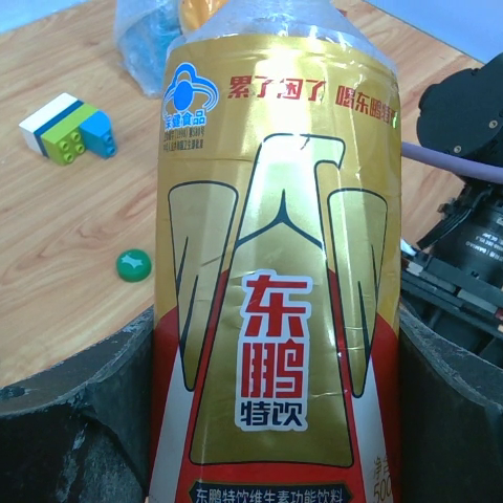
In a straight line, how far is the yellow label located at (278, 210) from the fingertips (millimetres)?
Estimated at 63 mm.

